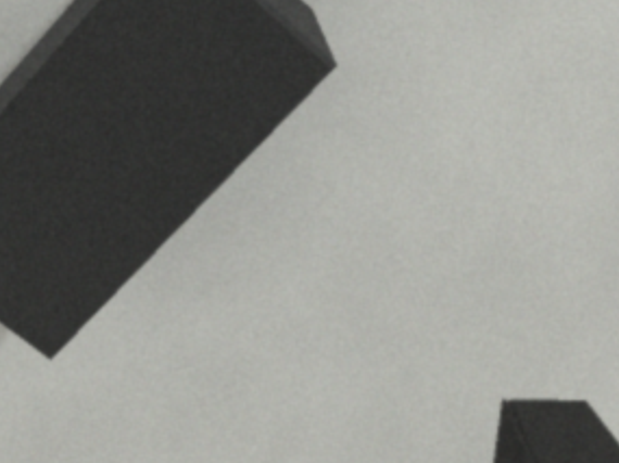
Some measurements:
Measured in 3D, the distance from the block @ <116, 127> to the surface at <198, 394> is 9.8 centimeters.
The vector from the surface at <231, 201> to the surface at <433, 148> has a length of 4.7 centimeters.
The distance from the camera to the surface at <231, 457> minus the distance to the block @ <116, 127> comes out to 8.7 centimeters.
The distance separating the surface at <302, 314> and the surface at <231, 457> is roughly 4.4 centimeters.
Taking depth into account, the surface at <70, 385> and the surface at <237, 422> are 4.3 centimeters apart.
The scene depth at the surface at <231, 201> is 26.4 centimeters.
